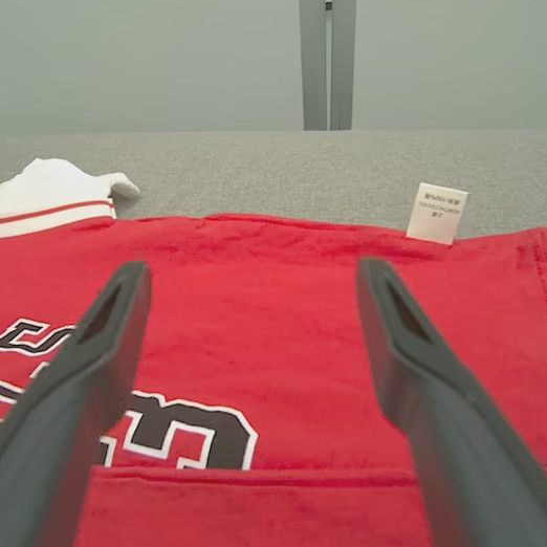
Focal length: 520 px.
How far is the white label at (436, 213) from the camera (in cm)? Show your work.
Actual size ≈ 3.0 cm
Edge pixels: (429, 240), (444, 188)
Size in the image = √((444 - 429)² + (240 - 188)²) = 54 px
Depth = focal length · actual size / size in the image = 520 · 3.0 / 54 = 28.9 cm
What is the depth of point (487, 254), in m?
0.28
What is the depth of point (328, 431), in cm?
21.0
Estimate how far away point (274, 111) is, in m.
0.80
